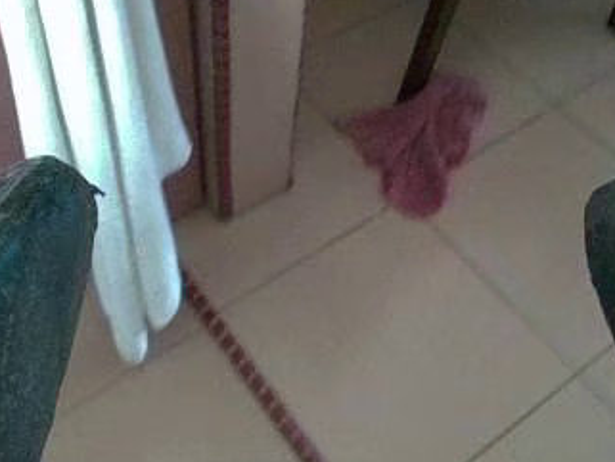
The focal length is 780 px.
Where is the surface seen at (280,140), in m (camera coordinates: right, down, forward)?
(-0.034, -0.111, 0.920)

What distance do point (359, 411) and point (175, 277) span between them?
271 mm

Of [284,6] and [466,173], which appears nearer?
[284,6]

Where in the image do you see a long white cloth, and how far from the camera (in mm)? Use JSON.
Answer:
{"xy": [68, 25], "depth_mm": 469}

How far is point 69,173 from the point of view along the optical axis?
0.092m

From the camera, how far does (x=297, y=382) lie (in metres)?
0.917

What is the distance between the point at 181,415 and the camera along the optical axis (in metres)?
0.884

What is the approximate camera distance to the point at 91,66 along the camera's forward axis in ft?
1.648

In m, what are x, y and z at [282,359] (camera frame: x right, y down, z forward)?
(-0.032, 0.151, 0.930)

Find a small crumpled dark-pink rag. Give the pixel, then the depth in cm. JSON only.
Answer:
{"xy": [420, 137], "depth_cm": 110.6}

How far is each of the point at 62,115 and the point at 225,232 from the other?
0.472 metres

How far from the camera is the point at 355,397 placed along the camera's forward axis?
913mm

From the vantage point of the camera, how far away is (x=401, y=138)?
109.9 cm

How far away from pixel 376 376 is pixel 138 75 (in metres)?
0.513

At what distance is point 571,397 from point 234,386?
391 millimetres

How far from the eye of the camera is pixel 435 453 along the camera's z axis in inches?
34.85

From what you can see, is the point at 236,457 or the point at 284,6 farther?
the point at 236,457

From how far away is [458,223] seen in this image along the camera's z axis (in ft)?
3.420
